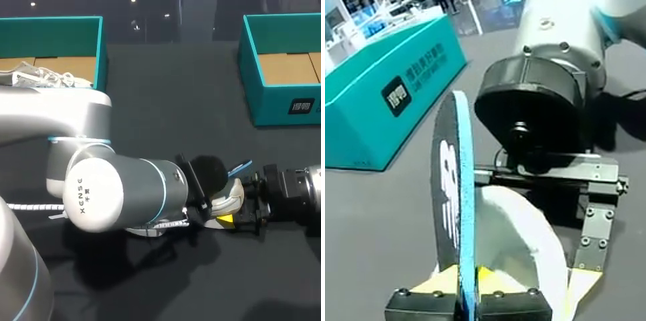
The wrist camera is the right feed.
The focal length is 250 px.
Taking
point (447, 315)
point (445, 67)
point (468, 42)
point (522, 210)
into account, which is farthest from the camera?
point (468, 42)

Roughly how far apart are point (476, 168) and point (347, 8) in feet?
19.85

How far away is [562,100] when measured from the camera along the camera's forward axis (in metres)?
0.13

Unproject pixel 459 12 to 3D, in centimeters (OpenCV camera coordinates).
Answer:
(-55.5, -327.9, 475.2)

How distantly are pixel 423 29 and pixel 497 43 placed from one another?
0.28 metres

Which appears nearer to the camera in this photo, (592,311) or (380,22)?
(592,311)

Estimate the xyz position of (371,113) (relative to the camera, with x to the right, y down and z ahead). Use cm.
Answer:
(-17.2, -7.4, 34.3)

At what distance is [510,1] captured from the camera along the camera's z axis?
423.2 cm

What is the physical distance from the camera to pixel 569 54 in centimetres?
19.2

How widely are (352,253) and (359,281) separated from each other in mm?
47

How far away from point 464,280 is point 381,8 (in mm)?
5805

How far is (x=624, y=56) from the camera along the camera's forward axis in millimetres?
421

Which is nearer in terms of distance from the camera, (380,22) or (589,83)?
(589,83)

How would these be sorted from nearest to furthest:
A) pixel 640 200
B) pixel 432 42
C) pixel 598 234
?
pixel 598 234
pixel 640 200
pixel 432 42

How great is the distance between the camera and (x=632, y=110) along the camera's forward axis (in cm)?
30.4

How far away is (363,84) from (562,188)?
0.31 metres

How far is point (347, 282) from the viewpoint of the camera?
24.0 cm

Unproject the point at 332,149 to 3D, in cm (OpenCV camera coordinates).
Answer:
(-26.9, -2.4, 37.9)

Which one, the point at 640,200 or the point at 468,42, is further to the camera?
the point at 468,42

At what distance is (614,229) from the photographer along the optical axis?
0.20 metres

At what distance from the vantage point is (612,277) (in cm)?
17.2

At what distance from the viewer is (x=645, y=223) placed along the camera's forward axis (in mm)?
194

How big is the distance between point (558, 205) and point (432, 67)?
14.66 inches
